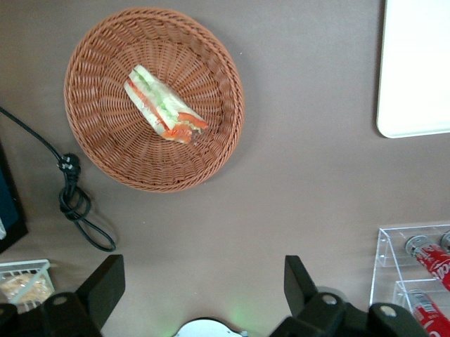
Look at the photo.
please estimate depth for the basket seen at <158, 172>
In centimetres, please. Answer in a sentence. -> The distance from the camera to the basket seen at <158, 172> is 51.3 cm.
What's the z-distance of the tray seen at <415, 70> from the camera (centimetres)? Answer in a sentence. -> From the viewpoint of this photo, the tray seen at <415, 70> is 46.7 cm away.
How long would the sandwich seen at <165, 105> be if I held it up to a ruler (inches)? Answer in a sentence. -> Judging from the image, the sandwich seen at <165, 105> is about 5.5 in long.
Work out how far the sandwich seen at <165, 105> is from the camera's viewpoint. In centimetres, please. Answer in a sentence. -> Relative to the camera, the sandwich seen at <165, 105> sits at a depth of 39.1 cm.
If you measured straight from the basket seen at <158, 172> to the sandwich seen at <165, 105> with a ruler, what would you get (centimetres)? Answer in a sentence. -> distance from the basket seen at <158, 172> to the sandwich seen at <165, 105> is roughly 16.0 cm
